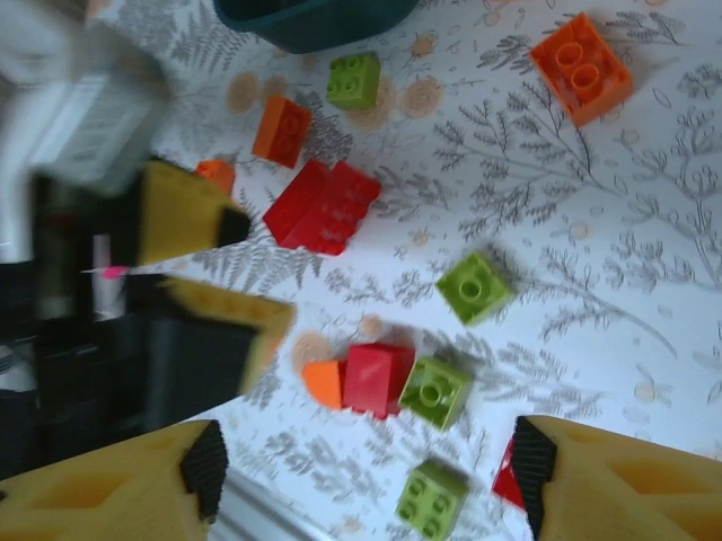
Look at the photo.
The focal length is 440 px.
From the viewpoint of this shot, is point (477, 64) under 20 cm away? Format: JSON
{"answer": false}
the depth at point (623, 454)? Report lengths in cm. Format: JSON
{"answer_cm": 7.1}
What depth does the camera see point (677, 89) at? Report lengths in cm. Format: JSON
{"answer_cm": 22.2}
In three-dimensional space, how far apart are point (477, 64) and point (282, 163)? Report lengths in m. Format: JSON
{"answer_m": 0.160}
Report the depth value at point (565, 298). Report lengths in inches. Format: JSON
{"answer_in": 9.5}
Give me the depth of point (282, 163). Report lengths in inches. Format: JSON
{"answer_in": 13.7}
